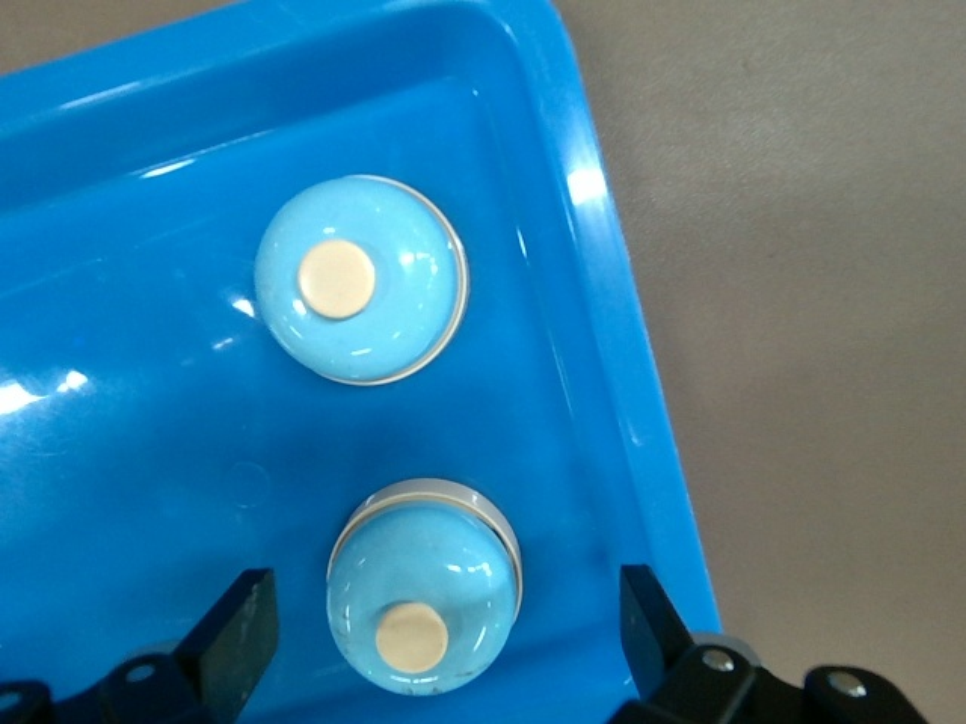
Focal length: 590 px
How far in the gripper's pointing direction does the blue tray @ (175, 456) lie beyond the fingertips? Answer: 4 centimetres
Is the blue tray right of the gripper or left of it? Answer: left
